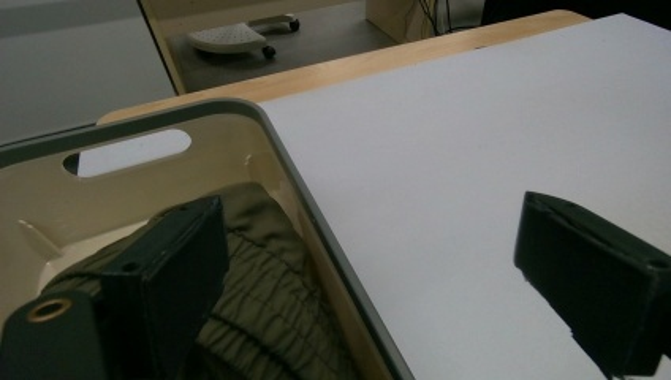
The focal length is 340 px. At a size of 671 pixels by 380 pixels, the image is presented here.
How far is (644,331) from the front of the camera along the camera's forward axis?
2.45 inches

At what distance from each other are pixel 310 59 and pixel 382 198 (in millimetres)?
1618

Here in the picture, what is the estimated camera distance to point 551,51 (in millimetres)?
481

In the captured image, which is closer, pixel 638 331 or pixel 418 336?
pixel 638 331

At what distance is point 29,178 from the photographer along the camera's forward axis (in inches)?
8.86

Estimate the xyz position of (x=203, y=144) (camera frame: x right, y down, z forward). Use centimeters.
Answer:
(-10.2, -3.5, 26.4)

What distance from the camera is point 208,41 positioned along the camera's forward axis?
170.5 centimetres

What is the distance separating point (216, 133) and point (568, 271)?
0.794 feet

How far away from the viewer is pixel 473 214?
0.286 m

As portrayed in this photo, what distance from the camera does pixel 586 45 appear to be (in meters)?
0.491

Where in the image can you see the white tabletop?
[475, 119]

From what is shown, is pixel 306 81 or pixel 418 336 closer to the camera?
pixel 418 336

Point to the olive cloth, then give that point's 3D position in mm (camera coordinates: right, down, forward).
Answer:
[261, 292], at (-31, 43, 145)

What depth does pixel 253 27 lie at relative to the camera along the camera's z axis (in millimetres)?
1996

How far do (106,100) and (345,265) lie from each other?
58.61 inches

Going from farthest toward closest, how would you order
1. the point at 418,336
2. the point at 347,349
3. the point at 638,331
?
the point at 418,336 → the point at 347,349 → the point at 638,331

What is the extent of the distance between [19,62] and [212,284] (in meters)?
1.509

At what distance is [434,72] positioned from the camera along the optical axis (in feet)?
1.470

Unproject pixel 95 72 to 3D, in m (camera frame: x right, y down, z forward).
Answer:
(-0.857, -0.421, 1.214)
